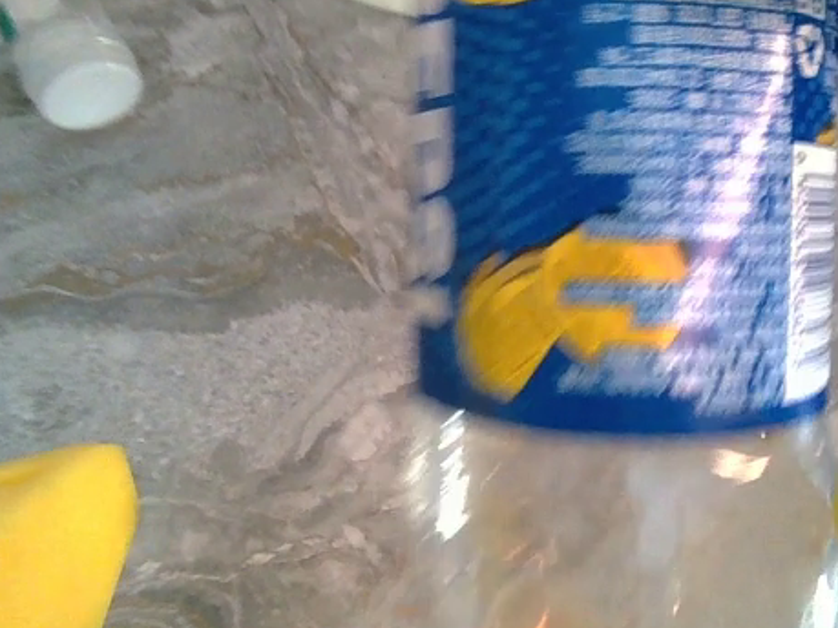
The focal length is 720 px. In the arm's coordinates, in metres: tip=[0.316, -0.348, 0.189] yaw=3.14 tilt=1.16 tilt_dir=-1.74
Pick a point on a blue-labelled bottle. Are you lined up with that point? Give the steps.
Blue-labelled bottle: at (627, 199)
Going straight down, the gripper lands at: (480, 487)
Gap right in the image ≈ 0.003 m
Gap up in the image ≈ 0.020 m
Image right, in the arm's axes = (cos(yaw), sin(yaw)) = (cos(3.14), sin(3.14)) = (-1.000, 0.002)
Image up, in the arm's axes = (-sin(yaw), cos(yaw)) = (-0.002, -1.000)
Move = gap right · image right + gap up · image up = 0.003 · (-1.000, 0.002) + 0.020 · (-0.002, -1.000) = (-0.003, -0.020) m
Goal = tip + move = (0.316, -0.348) + (-0.003, -0.020) = (0.313, -0.368) m
Distance to move = √((-0.003)² + (-0.020)²) = 0.02022 m
Lined up (within 0.02 m)? 0.02022 ≥ 0.02, so no
